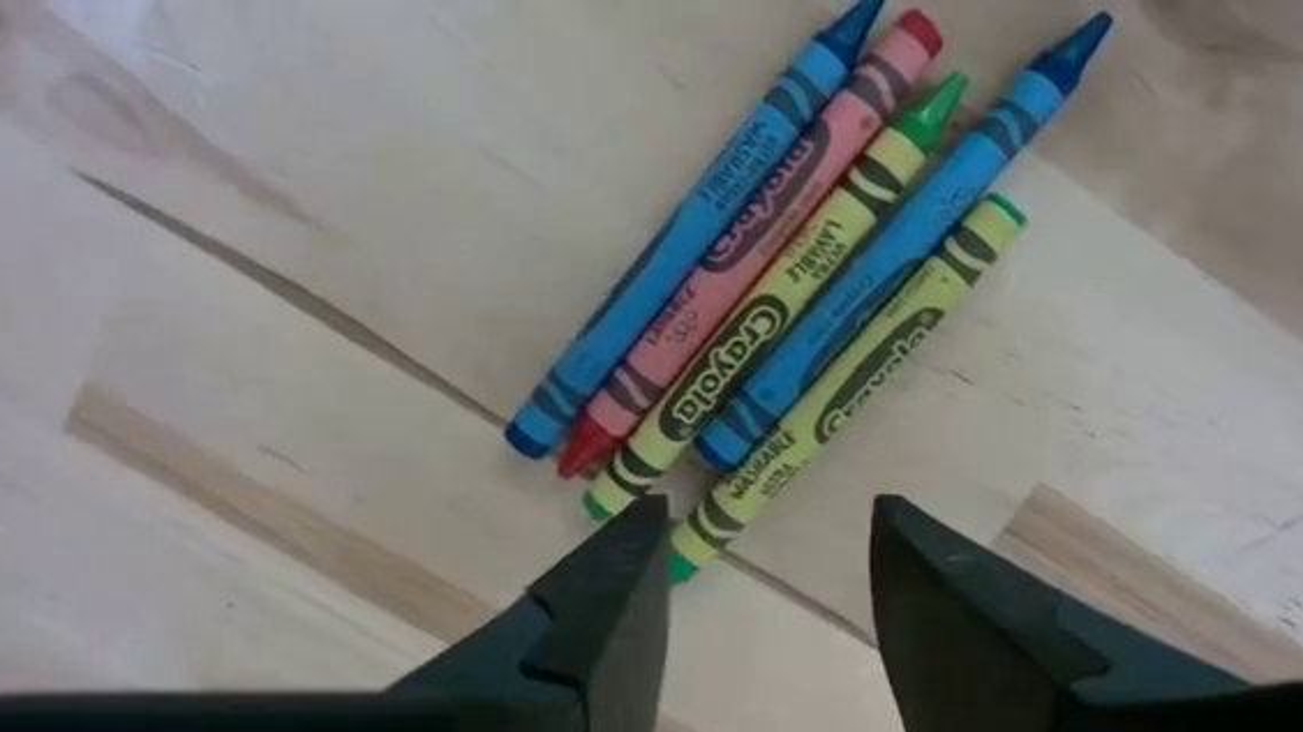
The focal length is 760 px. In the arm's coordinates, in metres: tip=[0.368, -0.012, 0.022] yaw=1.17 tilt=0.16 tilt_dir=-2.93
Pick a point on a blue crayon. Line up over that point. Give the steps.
Blue crayon: pixel (1045, 84)
Going straight down, the gripper lands at: (787, 491)
Gap right in the picture: about 0.037 m
Gap up in the picture: about 0.066 m
Picture right, in the arm's axes = (cos(yaw), sin(yaw)) = (cos(1.17), sin(1.17)) = (0.390, 0.921)
Picture up, in the arm's axes = (-sin(yaw), cos(yaw)) = (-0.921, 0.390)
Move = gap right * picture right + gap up * picture up = 0.037 * (0.390, 0.921) + 0.066 * (-0.921, 0.390) = (-0.046, 0.060) m
Goal = tip + move = (0.368, -0.012) + (-0.046, 0.060) = (0.322, 0.048) m
Length of the move = sqrt((-0.046)^2 + 0.060^2) = 0.076 m
Already lined up (within 0.02 m)? 0.076 >= 0.02, so no
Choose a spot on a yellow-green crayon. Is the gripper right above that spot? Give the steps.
Yellow-green crayon: pixel (895, 158)
Going straight down, the gripper lands at: (787, 491)
Gap right in the picture: about 0.016 m
Gap up in the picture: about 0.055 m
Picture right, in the arm's axes = (cos(yaw), sin(yaw)) = (cos(1.17), sin(1.17)) = (0.390, 0.921)
Picture up, in the arm's axes = (-sin(yaw), cos(yaw)) = (-0.921, 0.390)
Move = gap right * picture right + gap up * picture up = 0.016 * (0.390, 0.921) + 0.055 * (-0.921, 0.390) = (-0.044, 0.036) m
Goal = tip + move = (0.368, -0.012) + (-0.044, 0.036) = (0.324, 0.024) m
Length of the move = sqrt((-0.044)^2 + 0.036^2) = 0.057 m
Lined up (within 0.02 m)? 0.057 >= 0.02, so no
